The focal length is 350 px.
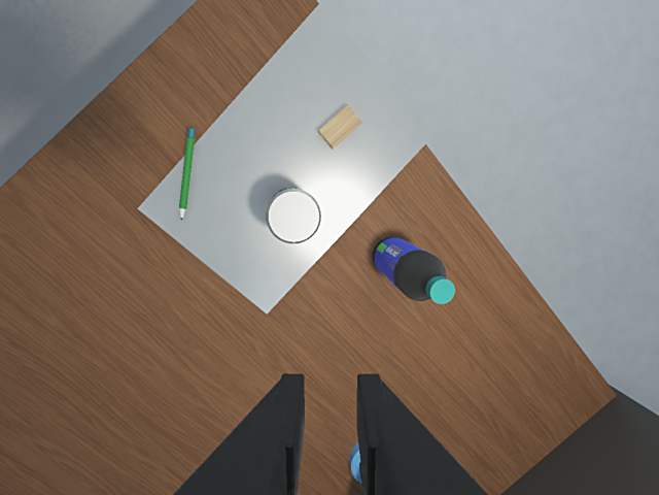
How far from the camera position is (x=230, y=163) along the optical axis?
0.540 metres

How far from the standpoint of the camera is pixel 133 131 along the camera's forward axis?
51.6 centimetres

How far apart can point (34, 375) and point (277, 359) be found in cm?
39.0

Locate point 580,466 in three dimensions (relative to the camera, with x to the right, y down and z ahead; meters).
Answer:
(0.483, 0.421, 0.670)

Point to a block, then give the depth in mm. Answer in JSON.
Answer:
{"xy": [340, 127], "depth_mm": 533}

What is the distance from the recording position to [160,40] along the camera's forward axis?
19.65 inches

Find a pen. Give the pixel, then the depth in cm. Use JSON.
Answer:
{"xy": [186, 171], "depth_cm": 52.4}

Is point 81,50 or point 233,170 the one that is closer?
point 233,170

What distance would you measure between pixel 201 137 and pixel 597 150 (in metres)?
1.568

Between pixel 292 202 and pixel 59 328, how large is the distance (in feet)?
1.440

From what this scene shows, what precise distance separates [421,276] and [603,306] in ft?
5.217

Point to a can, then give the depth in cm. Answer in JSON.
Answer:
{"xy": [293, 216], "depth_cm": 45.8}

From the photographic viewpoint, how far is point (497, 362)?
669 millimetres

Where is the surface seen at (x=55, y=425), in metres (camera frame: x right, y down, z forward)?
(-0.460, 0.298, 0.584)

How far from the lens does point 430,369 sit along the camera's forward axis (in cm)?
65.4

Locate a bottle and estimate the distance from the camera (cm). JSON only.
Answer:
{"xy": [413, 270], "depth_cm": 44.2}

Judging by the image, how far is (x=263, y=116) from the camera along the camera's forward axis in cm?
53.3

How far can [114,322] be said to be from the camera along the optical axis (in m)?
0.565

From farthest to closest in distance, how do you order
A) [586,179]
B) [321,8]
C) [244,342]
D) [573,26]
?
[586,179] → [573,26] → [244,342] → [321,8]

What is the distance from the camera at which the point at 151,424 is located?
605 millimetres

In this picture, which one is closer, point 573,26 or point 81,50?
point 81,50
